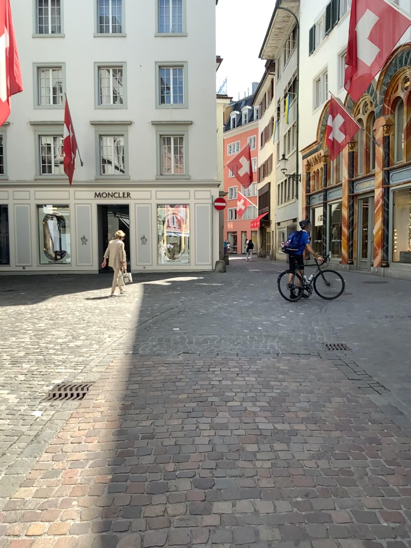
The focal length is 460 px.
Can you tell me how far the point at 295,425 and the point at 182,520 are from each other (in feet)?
4.48

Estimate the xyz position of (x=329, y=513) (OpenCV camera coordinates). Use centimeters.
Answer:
(63, 123, 234)

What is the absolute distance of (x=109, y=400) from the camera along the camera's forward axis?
13.1ft

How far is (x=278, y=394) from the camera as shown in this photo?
4094mm

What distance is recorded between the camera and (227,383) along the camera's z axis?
441cm

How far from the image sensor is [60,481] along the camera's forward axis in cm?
268

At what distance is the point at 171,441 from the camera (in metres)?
3.17

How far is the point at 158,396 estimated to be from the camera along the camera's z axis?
4078mm

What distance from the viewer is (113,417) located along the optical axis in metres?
3.62

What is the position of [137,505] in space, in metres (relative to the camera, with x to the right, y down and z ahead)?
(-0.37, 1.24, 2.43)

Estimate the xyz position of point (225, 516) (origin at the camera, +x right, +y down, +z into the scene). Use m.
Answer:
(0.09, 1.23, 2.32)

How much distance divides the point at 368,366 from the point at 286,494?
8.95 ft

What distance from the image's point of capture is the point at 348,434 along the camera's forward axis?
3.28 meters

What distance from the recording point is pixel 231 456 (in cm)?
294
